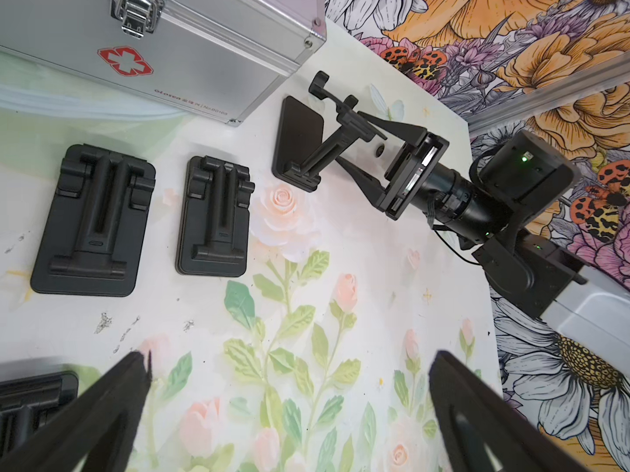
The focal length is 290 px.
The arm's lateral step to align the jaws with the silver first-aid case near 191,28 is 0.073 m left.
Measured left/right from the fingertips, the small red cross emblem near 124,59 sits 0.139 m left.
The photo places the small red cross emblem near 124,59 at a depth of 0.245 m.
Judging by eye, the silver first-aid case near 191,28 is 0.216 m from the camera.
